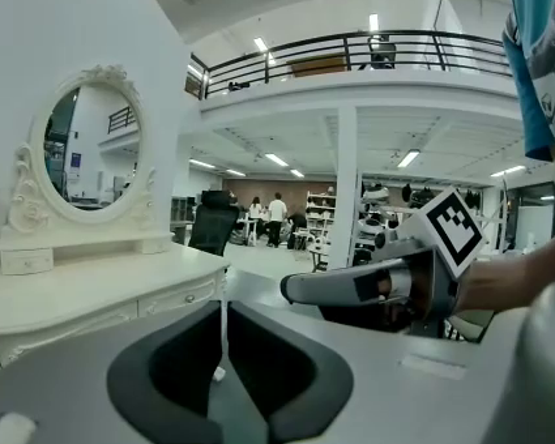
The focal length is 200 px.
Q: camera to the table seen at (79, 295) distance pls
A: 0.33 m
Q: Is the surface at (156, 103) or is the surface at (346, 65) the farther one from the camera?
A: the surface at (346, 65)
Q: Find the distance between the surface at (261, 205) and the camera.
A: 5.27 m
Q: Between the surface at (75, 179) and the surface at (260, 86), how much farther out is the latter?
A: 2.16 m
Q: Please report the distance between the lens and the surface at (218, 69).
A: 3.19 m
Q: Find the depth of the surface at (261, 115).
A: 2.78 m
Q: Tell me the distance between the surface at (260, 86) and the table seen at (79, 295).
A: 3.26 m
